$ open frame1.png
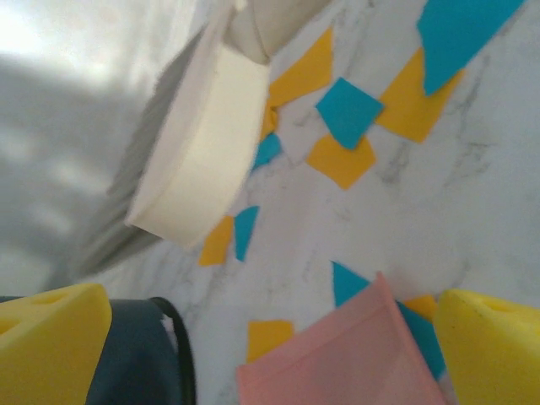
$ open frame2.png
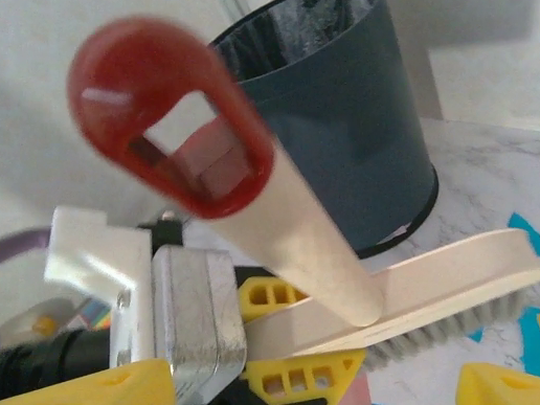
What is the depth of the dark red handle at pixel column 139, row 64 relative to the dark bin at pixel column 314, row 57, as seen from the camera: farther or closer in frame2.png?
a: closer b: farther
a
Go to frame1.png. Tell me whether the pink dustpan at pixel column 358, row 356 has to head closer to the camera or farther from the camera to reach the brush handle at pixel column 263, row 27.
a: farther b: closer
b
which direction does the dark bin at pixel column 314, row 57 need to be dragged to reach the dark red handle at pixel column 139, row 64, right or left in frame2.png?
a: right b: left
b
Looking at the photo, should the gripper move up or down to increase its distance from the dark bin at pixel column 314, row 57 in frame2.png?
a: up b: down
b
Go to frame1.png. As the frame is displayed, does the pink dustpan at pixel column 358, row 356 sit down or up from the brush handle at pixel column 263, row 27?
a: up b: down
b
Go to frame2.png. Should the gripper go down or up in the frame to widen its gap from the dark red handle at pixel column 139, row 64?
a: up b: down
b
